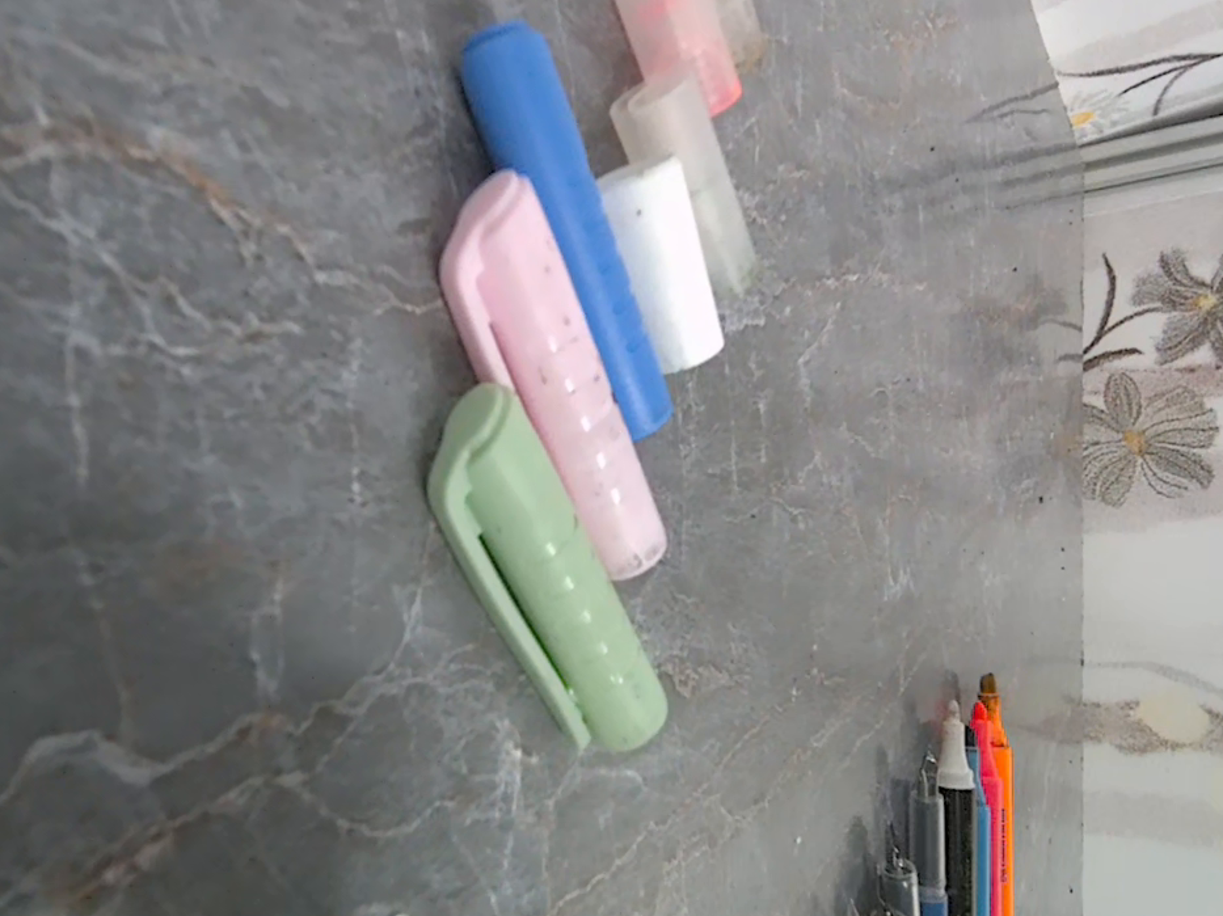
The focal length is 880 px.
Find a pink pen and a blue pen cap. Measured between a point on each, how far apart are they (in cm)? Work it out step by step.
Pink pen: at (515, 311), depth ~ 11.5 cm
Blue pen cap: at (506, 64), depth ~ 11.4 cm
Difference across the image ~ 3.0 cm
Depth difference = 11.5 - 11.4 = 0.1 cm
Distance = sqrt(difference across the image**2 + depth difference**2) = sqrt(3.0**2 + 0.1**2) = 3.0 cm
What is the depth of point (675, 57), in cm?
14.9
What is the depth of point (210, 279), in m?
0.089
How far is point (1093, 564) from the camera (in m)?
0.709
